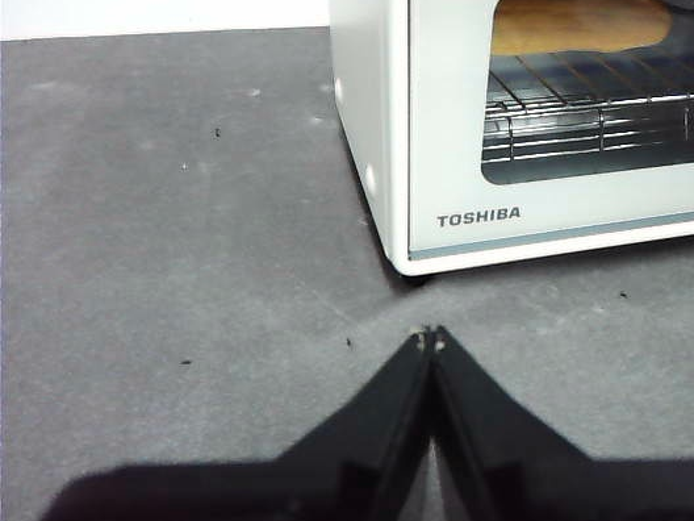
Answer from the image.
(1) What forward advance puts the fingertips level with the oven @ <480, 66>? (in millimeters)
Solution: approx. 136 mm
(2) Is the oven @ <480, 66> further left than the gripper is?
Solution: no
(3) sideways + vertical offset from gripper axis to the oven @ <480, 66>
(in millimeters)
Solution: 19 mm to the right, then 48 mm up
